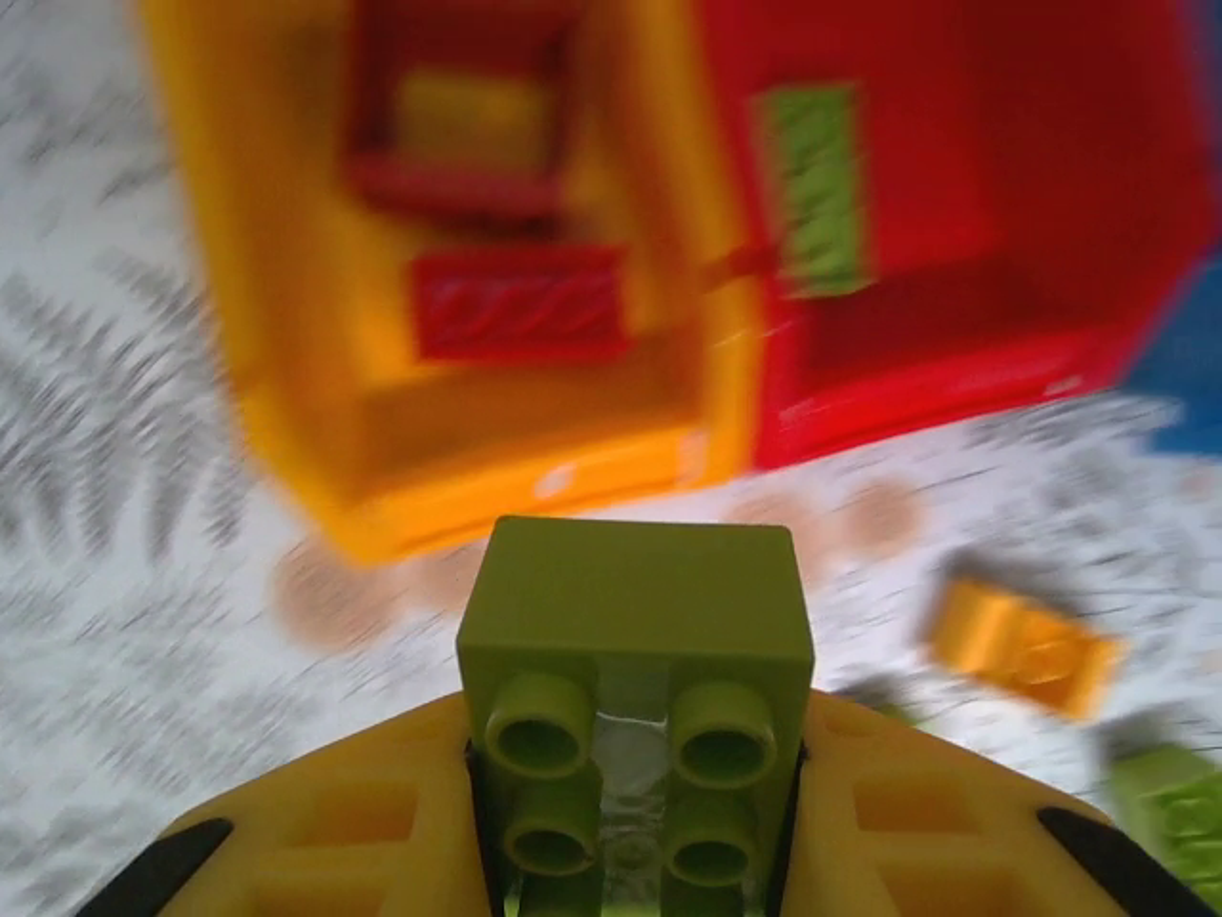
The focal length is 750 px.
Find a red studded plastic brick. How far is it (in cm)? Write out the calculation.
Position in the image: (524, 304)
Edge pixels: (416, 306), (622, 301)
Apparent span = √((622 - 416)² + (306 - 301)²) = 206 px
Physical span ≈ 6.1 cm
Depth = focal length × physical span / apparent span = 750 × 6.1 / 206 = 22.2 cm
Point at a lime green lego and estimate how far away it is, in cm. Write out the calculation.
Position in the image: (638, 658)
Edge pixels: (470, 717), (802, 717)
Apparent span = 802 - 470 = 332 px
Physical span ≈ 3.1 cm
Depth = focal length × physical span / apparent span = 750 × 3.1 / 332 = 7.0 cm
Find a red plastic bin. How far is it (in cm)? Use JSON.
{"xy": [1033, 128], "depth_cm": 22.2}
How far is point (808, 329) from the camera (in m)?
0.249
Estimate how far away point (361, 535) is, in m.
0.206
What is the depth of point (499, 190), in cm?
20.8
